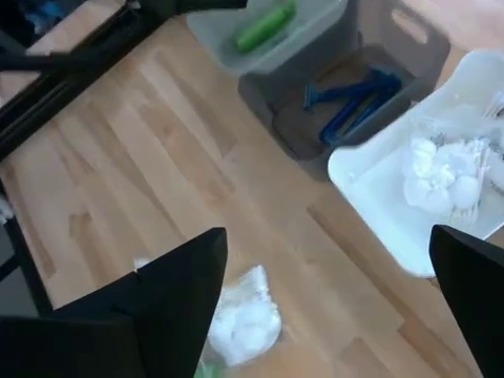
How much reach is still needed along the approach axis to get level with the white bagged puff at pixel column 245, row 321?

17.7 cm in the pointing direction.

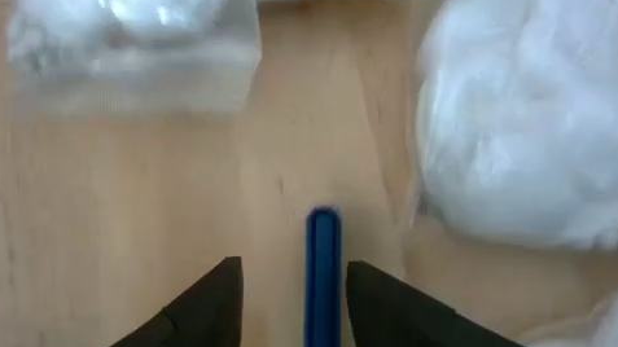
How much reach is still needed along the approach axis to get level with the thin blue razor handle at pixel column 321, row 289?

1.1 cm in the pointing direction.

